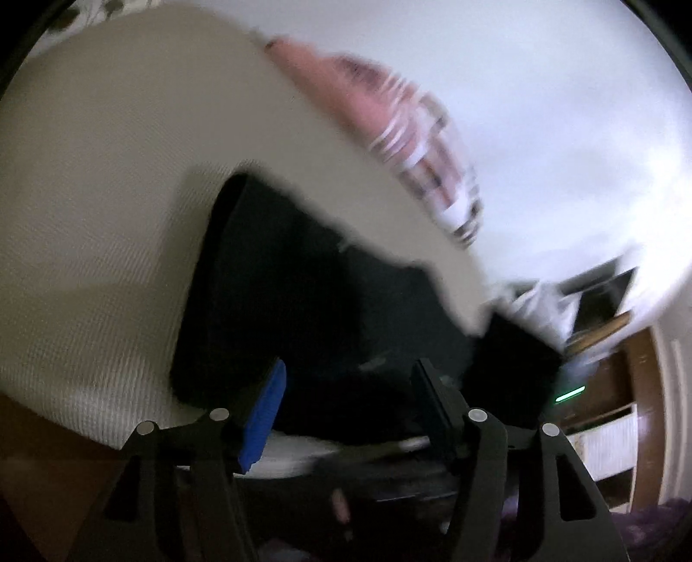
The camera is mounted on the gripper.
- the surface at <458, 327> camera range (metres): 0.45
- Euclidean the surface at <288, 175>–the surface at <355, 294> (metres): 0.15
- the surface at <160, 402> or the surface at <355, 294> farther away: surface at <355, 294>
